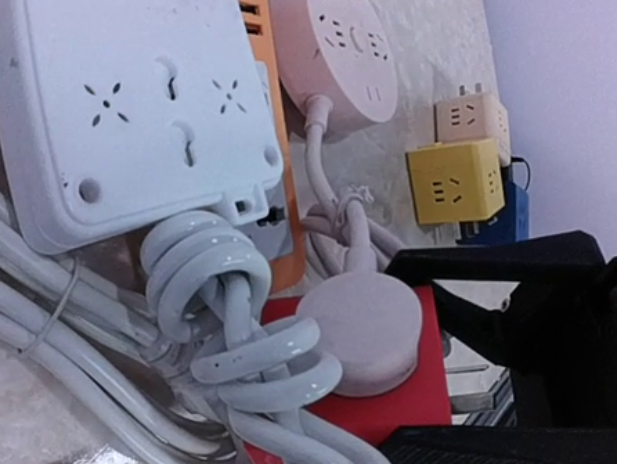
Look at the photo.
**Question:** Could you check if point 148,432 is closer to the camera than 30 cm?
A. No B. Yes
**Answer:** B

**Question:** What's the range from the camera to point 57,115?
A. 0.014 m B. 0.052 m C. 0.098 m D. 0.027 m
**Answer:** C

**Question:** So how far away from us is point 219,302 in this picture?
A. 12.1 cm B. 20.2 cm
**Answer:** A

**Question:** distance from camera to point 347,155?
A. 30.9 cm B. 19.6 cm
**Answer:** A

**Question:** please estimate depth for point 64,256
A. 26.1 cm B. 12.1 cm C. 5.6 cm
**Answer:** B

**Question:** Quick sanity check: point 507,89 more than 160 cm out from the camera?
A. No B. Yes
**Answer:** A

